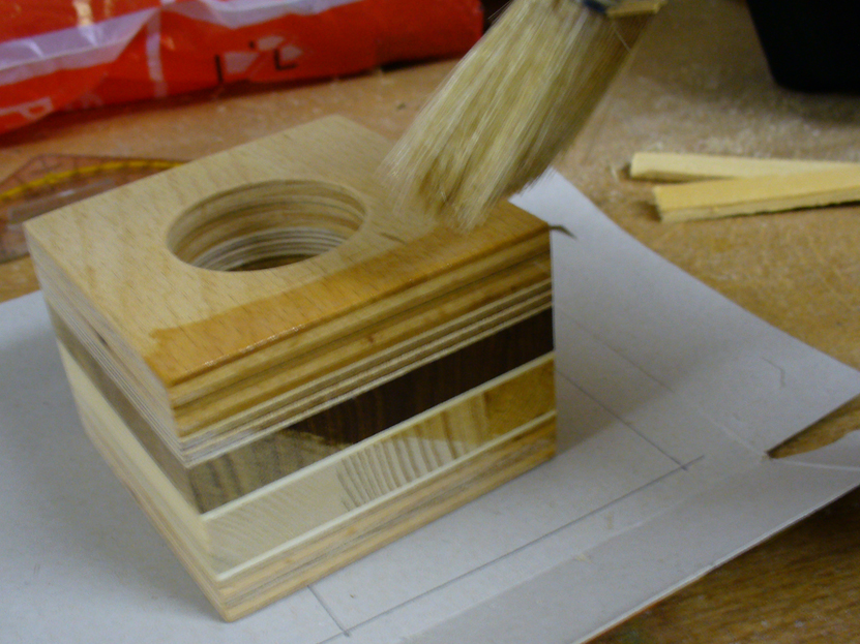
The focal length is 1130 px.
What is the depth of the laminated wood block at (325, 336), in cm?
24.8
